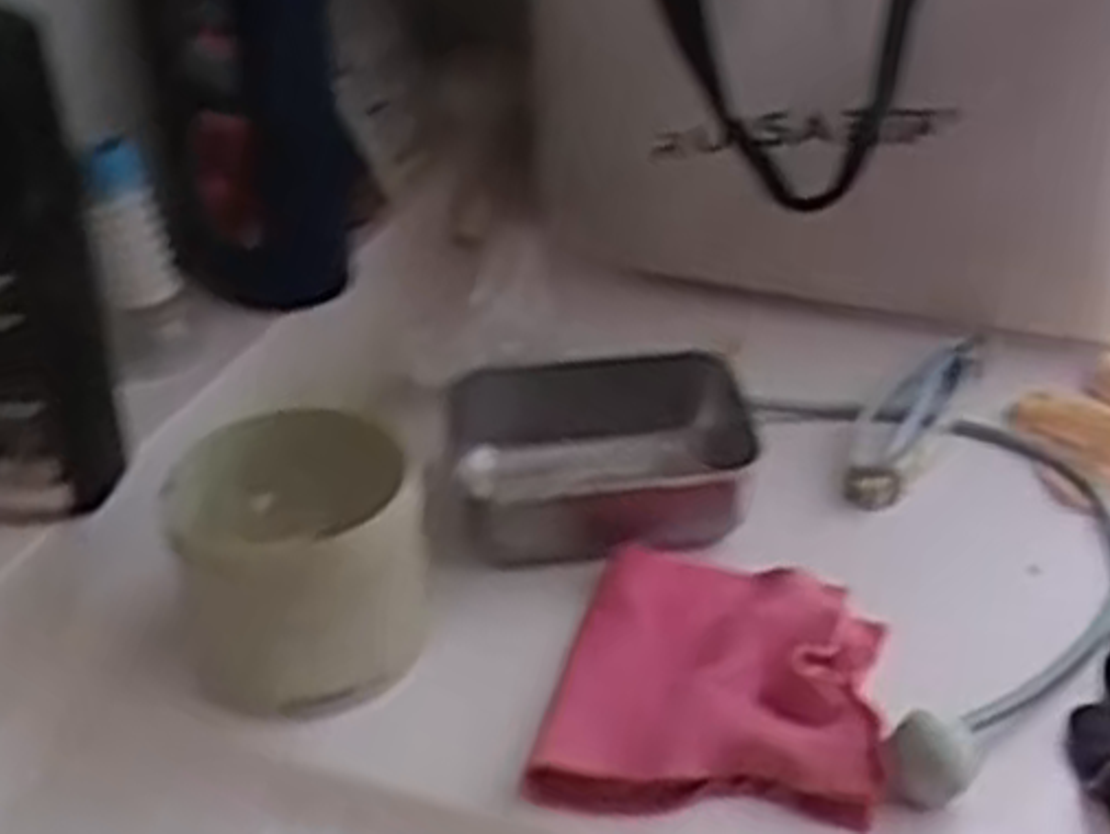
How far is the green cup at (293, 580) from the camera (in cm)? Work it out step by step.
Opposite edges: (297, 407), (297, 716)
Physical size ≈ 12.1 cm
Size in the image = 716 - 407 = 309 px
Focal length ≈ 1560 px
Depth = focal length · physical size / size in the image = 1560 · 12.1 / 309 = 61.1 cm
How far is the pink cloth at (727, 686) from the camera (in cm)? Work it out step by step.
Opposite edges: (524, 766), (882, 763)
Physical size ≈ 13.8 cm
Size in the image = √((882 - 524)² + (766 - 763)²) = 358 px
Depth = focal length · physical size / size in the image = 1560 · 13.8 / 358 = 60.1 cm
